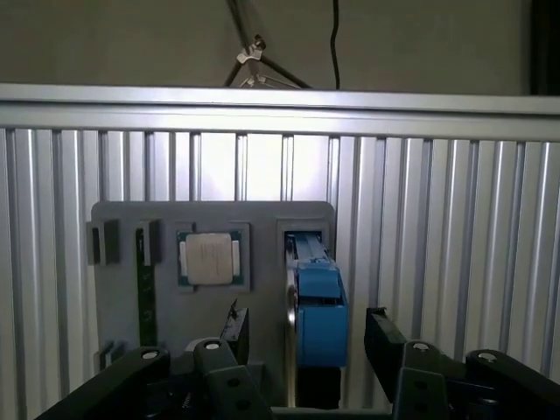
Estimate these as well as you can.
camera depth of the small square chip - 277 mm
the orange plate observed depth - no orange plate in this image
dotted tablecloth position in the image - not in frame
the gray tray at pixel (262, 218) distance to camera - 288 mm
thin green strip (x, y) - (144, 297)
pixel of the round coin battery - no round coin battery in this image
